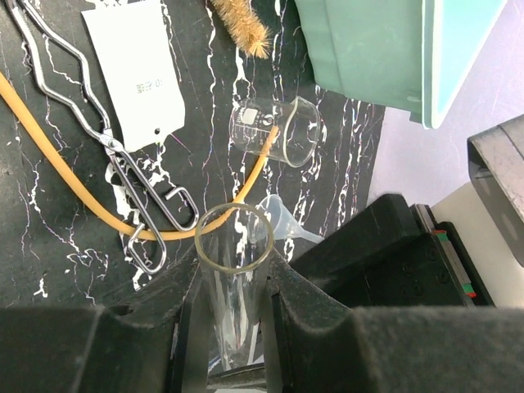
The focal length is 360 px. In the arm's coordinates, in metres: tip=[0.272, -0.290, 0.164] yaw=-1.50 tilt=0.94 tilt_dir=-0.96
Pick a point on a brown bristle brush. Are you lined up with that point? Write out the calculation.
Brown bristle brush: pixel (248, 32)
Going straight down, the gripper lands at: (72, 166)
Error right in the image ≈ 0.158 m
Error up in the image ≈ 0.080 m
Image right, in the arm's axes = (cos(yaw), sin(yaw)) = (cos(-1.50), sin(-1.50)) = (0.071, -0.997)
Image up, in the arm's axes = (-sin(yaw), cos(yaw)) = (0.997, 0.071)
Move = error right × image right + error up × image up = 0.158 × (0.071, -0.997) + 0.080 × (0.997, 0.071) = (0.091, -0.152) m
Target = tip + move = (0.272, -0.290) + (0.091, -0.152) = (0.363, -0.442) m
Length of the move = √(0.091² + (-0.152)²) = 0.177 m
Lined up (within 0.02 m)? 0.177 ≥ 0.02, so no
